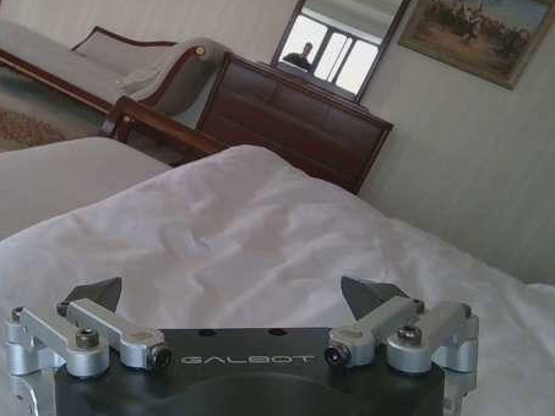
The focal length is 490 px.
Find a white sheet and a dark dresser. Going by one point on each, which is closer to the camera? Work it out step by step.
White sheet: at (233, 240), depth ≈ 77.8 cm
Dark dresser: at (260, 105), depth ≈ 307.6 cm
Compare the depths: 77.8 < 307.6
Closer: white sheet
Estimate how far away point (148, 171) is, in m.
1.54
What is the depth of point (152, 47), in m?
3.55
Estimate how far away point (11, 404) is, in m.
0.33
